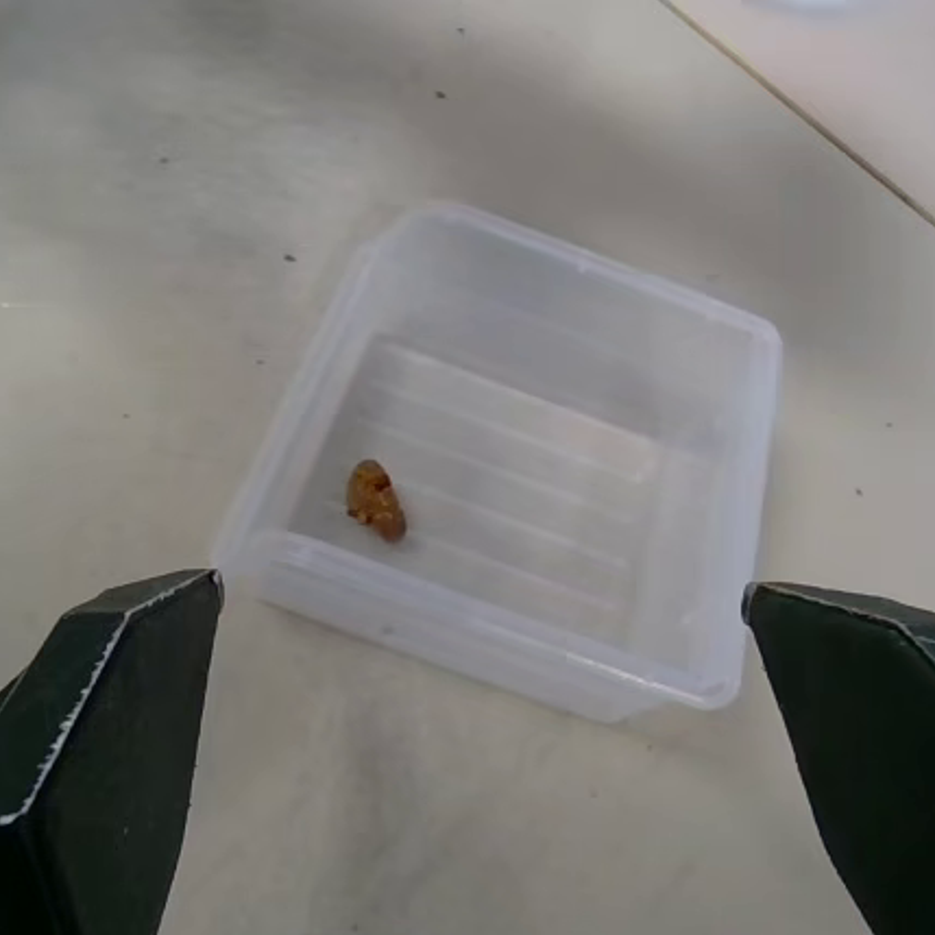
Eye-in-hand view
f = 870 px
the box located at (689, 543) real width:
0.12 m.
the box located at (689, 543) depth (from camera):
0.22 m.
